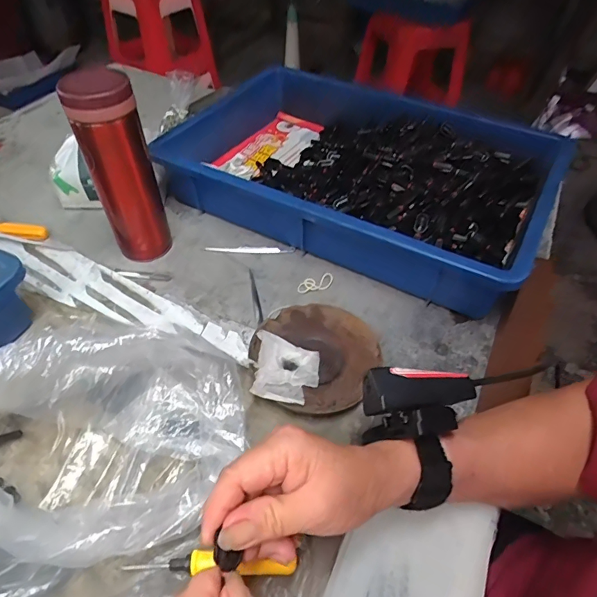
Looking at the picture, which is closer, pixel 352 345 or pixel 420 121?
pixel 352 345

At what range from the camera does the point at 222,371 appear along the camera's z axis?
1.146 ft

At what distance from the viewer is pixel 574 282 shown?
134.2cm

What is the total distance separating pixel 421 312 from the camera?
463mm

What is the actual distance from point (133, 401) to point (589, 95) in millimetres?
2435

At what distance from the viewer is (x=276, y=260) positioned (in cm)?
50.8

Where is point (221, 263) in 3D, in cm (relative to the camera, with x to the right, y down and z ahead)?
(-8.7, -3.9, 50.1)

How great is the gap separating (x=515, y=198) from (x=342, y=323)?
280 mm

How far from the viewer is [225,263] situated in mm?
501

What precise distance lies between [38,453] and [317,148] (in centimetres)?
48.9

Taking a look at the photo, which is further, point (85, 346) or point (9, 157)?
point (9, 157)

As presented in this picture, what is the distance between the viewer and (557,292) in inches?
52.23

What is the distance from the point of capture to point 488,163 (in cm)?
54.1

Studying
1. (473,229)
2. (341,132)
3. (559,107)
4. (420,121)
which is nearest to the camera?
(473,229)

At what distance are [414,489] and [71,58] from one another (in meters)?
2.698

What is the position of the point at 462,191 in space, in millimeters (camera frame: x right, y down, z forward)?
(180, -117, 489)

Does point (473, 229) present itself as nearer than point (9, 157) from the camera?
Yes

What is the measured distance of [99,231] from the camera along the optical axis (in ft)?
1.772

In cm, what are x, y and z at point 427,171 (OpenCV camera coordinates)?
(14.6, -14.3, 50.3)

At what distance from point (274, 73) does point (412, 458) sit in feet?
1.980

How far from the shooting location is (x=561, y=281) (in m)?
1.335

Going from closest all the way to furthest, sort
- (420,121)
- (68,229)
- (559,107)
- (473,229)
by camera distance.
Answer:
1. (473,229)
2. (68,229)
3. (420,121)
4. (559,107)

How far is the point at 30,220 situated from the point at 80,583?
1.394 ft
